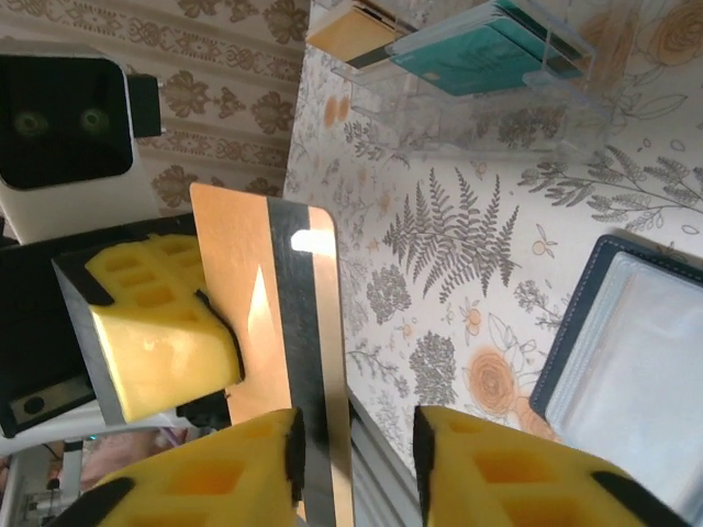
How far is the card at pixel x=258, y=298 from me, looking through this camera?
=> About 3.7 inches
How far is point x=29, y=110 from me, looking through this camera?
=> About 5.2 inches
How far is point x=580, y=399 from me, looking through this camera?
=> About 8.1 inches
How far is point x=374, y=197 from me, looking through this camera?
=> About 16.6 inches
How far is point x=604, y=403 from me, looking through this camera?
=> About 7.7 inches
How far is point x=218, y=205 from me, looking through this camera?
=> About 3.7 inches
